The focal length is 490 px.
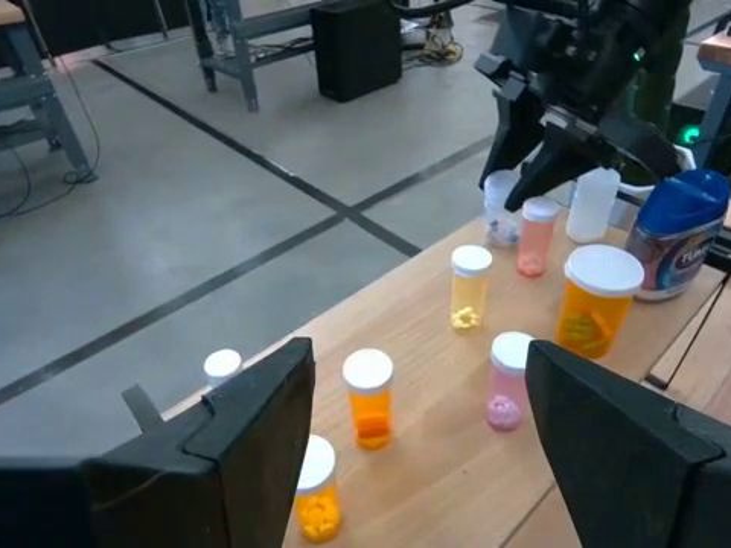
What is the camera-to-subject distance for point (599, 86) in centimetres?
33.2

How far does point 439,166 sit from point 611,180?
2291 millimetres

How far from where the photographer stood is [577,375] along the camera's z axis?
0.276 feet

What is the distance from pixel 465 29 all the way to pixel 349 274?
3638mm

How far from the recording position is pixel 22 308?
1.960m

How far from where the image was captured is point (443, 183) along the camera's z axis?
2489 millimetres

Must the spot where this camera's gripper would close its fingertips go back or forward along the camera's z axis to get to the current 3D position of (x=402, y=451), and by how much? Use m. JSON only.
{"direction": "forward", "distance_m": 0.179}

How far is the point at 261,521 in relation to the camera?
0.073 meters

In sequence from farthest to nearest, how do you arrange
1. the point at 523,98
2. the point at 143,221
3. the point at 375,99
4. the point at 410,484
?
the point at 375,99
the point at 143,221
the point at 523,98
the point at 410,484

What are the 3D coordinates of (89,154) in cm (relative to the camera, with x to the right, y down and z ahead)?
(-164.8, -71.4, 299.9)

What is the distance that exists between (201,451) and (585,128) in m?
0.341

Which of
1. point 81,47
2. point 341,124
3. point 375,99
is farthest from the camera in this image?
point 81,47

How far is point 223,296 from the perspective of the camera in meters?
1.927

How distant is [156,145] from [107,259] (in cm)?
114.9

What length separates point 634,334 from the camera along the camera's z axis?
343 mm

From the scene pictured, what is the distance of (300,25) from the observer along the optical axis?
11.115 feet

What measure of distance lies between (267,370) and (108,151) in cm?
339.5

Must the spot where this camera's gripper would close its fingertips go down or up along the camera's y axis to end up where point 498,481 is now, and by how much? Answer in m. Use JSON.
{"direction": "down", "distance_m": 0.096}

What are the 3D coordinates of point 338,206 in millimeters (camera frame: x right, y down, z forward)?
(-126, -326, 2393)

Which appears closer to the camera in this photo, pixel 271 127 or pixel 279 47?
pixel 271 127

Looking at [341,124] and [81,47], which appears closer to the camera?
[341,124]

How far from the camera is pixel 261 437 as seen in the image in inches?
2.79

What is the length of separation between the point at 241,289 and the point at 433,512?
1772 mm

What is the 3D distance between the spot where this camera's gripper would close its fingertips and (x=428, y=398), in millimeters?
217

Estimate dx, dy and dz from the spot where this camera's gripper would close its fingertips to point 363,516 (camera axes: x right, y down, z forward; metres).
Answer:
(-0.016, 0.109, 0.152)

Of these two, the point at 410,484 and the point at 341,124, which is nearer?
the point at 410,484

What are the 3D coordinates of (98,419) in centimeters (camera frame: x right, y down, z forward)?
(-81.9, 44.7, 153.4)
